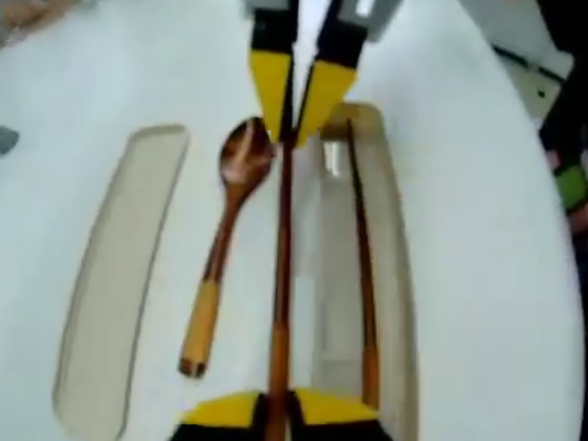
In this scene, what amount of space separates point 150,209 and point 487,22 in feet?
7.535

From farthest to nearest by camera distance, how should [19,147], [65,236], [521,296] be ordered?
1. [19,147]
2. [65,236]
3. [521,296]

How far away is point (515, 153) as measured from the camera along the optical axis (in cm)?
24.8

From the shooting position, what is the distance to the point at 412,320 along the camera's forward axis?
156mm

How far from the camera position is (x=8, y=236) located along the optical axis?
205mm

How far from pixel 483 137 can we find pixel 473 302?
165 mm

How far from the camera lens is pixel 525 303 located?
0.576 ft

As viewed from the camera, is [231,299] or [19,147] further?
[19,147]

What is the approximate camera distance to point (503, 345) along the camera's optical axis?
16.2cm

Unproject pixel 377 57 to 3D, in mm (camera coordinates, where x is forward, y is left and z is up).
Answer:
(318, -94, 184)

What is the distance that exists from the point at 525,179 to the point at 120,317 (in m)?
0.338

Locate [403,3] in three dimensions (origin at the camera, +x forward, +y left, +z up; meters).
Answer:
(0.431, -0.187, 0.371)

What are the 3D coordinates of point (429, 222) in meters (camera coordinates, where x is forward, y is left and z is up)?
(0.208, -0.094, 0.000)

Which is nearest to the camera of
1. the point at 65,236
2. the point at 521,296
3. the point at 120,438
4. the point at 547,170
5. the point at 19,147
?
the point at 120,438

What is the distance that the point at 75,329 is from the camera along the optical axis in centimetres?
16.6

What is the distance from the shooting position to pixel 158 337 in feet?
0.550

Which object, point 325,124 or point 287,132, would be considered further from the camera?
point 325,124

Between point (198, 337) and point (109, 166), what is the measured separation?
0.562 feet

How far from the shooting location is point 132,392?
5.87 inches

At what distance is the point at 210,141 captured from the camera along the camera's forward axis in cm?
24.7

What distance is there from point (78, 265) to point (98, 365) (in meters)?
0.076

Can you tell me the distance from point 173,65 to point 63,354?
12.24 inches

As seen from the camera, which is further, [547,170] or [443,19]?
[443,19]
